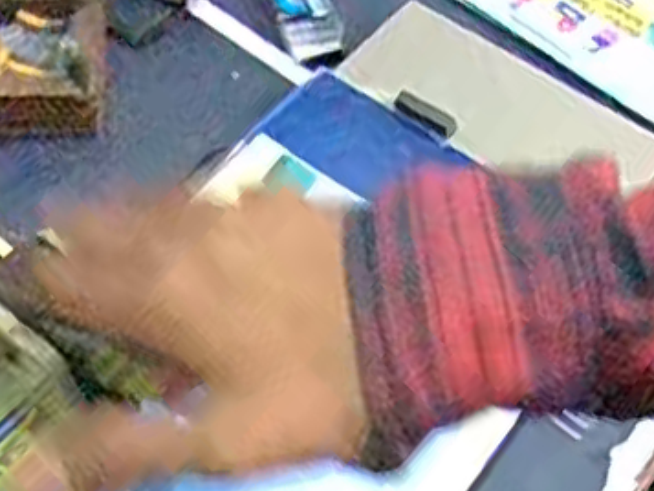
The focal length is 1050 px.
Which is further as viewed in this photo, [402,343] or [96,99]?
[96,99]

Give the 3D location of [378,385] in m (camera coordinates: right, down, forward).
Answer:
(0.012, 0.034, 0.255)

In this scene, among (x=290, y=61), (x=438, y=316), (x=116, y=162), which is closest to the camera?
(x=438, y=316)

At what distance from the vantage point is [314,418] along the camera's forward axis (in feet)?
0.845

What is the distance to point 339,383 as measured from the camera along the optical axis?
256 millimetres

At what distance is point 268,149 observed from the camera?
62.5 cm

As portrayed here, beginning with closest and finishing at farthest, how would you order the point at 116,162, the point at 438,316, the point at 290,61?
1. the point at 438,316
2. the point at 116,162
3. the point at 290,61

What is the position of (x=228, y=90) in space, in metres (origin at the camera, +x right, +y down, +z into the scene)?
(-0.065, -0.102, 0.691)

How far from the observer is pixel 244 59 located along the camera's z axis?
713 mm

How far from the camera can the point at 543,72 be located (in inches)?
27.39

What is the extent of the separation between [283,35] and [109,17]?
117 millimetres

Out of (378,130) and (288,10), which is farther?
(288,10)

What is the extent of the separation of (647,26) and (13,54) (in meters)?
0.437

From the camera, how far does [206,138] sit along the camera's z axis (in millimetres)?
667

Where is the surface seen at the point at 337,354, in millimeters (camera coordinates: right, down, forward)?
(3, 26, 256)

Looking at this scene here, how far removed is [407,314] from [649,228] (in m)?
0.064

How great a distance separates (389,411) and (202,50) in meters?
0.498

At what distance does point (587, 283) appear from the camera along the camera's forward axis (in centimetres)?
25.2

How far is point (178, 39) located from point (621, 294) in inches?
20.27

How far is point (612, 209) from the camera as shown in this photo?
0.846 ft

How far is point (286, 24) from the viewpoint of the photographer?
2.379ft

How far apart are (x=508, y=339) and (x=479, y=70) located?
1.542ft
